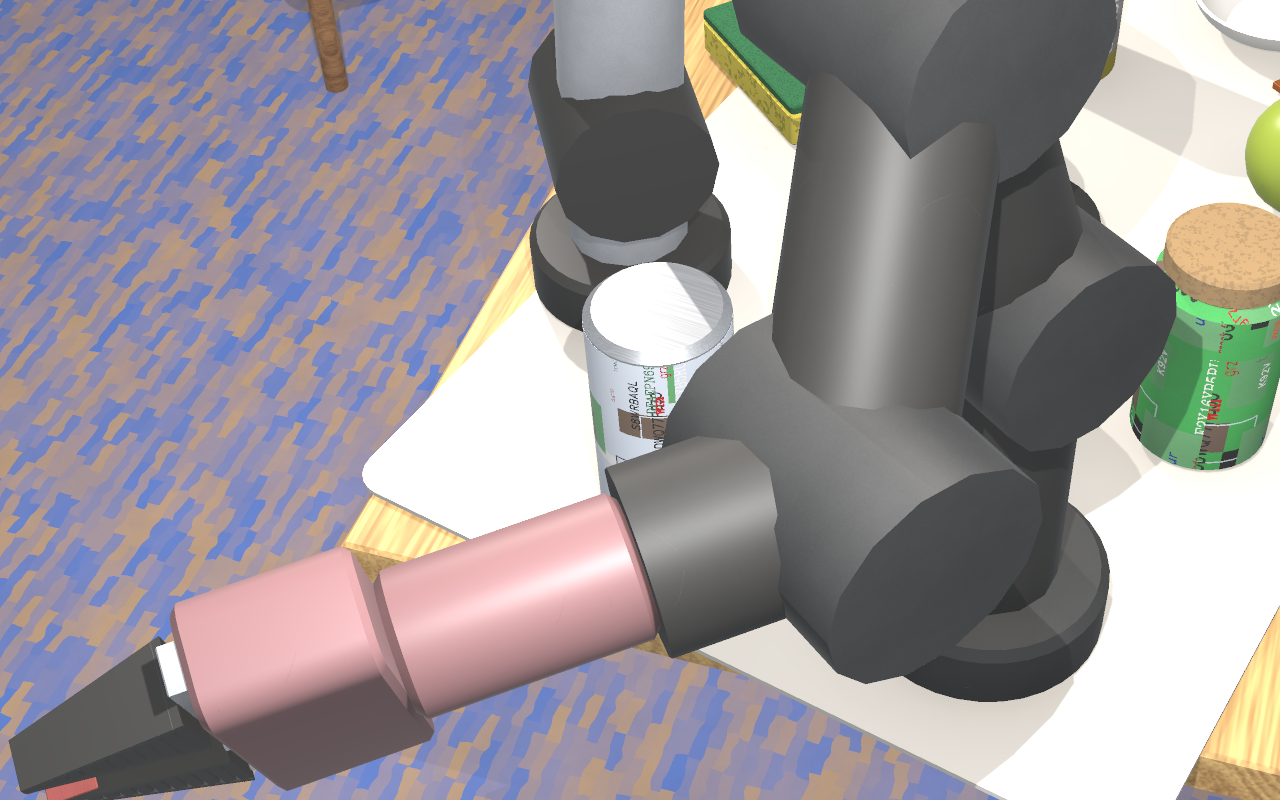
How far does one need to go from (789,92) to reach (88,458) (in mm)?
1080

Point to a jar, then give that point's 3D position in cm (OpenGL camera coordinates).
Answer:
(1215, 340), at (25.4, 2.6, -85.3)

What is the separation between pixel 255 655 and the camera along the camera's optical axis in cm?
53.8

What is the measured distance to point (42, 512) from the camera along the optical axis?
1.890 m

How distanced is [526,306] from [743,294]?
11.5 centimetres

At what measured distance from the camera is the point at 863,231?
1.902 ft

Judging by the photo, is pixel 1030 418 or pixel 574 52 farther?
pixel 574 52

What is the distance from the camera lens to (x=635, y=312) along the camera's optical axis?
83.9 centimetres

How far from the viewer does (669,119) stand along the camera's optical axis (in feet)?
3.005

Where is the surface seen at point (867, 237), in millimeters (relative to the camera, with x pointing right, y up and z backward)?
(68, 49, -580)

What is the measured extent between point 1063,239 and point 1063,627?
8.18 inches

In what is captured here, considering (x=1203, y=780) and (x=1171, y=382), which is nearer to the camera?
(x=1203, y=780)

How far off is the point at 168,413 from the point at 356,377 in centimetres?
19.4

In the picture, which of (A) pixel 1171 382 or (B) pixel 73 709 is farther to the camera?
(A) pixel 1171 382

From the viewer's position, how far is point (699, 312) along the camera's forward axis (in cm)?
83.7

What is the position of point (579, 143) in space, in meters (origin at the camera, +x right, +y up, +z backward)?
(-0.029, 0.121, -0.916)

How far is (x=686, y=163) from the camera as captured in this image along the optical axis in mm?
936

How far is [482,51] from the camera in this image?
2394mm
